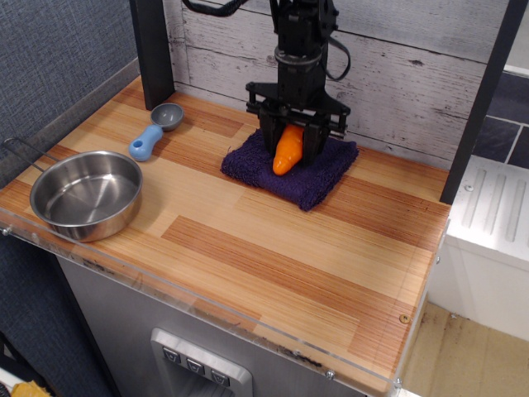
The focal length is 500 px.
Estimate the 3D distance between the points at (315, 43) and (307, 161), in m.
0.11
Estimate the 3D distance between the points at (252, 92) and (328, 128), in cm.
8.2
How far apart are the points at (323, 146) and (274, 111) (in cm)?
6.1
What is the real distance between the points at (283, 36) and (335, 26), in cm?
5.0
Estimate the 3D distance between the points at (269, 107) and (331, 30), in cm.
9.1
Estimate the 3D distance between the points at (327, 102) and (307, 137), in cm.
3.7
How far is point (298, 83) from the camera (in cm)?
43.8
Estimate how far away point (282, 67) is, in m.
0.44
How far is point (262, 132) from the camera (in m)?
0.49
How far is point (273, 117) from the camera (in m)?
0.48
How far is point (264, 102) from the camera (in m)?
0.48
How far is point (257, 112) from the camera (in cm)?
49.0
